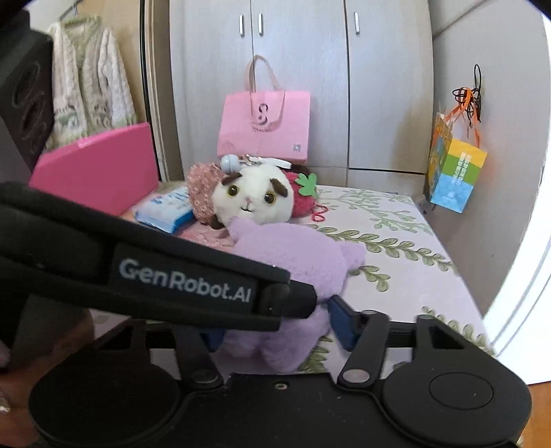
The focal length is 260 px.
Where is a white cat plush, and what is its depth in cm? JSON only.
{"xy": [253, 199], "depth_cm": 20.9}
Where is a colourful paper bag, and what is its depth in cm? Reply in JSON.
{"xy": [454, 172], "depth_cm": 52.2}
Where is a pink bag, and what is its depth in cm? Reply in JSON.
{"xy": [263, 127], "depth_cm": 81.0}
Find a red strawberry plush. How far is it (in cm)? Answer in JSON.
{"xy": [301, 199], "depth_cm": 26.3}
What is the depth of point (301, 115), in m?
0.78
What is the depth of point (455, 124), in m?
0.52
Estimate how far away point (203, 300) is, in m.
0.07
